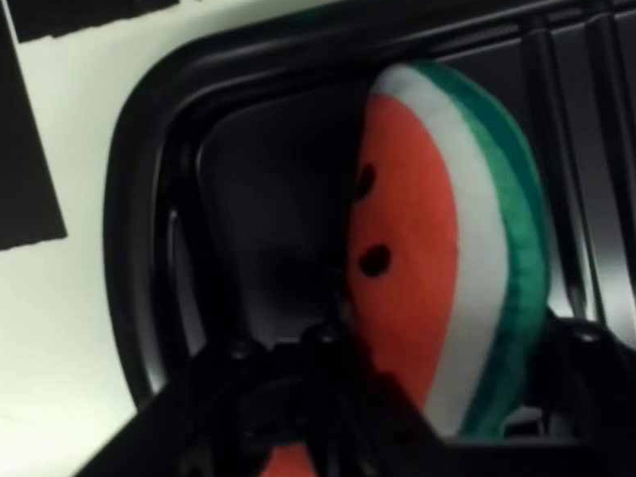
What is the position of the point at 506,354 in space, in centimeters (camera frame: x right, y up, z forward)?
(4.0, -2.5, 12.9)

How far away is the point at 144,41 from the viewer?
17.2 cm

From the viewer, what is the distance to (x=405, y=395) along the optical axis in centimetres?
10.0

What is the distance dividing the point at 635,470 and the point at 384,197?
0.07 meters

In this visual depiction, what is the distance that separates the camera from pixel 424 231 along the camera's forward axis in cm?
12.9

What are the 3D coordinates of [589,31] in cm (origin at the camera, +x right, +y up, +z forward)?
(7.4, 5.6, 16.3)

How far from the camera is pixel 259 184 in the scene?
0.577ft

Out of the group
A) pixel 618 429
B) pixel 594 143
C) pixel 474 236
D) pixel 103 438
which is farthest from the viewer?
pixel 103 438

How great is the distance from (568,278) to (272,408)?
0.10m

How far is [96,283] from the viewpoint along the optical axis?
0.605 feet

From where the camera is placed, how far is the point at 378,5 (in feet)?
0.47

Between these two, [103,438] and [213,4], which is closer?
[213,4]

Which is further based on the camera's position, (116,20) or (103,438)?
(103,438)

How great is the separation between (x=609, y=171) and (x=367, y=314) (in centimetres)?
8.6

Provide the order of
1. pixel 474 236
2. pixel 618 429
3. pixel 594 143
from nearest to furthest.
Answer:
pixel 618 429 → pixel 474 236 → pixel 594 143

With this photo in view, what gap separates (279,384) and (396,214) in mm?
45

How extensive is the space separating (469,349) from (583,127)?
80 millimetres

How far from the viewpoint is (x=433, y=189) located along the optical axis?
0.13 metres

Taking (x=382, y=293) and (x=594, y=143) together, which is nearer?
(x=382, y=293)

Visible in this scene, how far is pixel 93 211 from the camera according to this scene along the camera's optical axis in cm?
18.1

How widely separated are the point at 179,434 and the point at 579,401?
6.6 cm

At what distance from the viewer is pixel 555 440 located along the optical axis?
10.0 centimetres

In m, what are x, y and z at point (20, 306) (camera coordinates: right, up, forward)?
(-0.094, -0.022, 0.187)
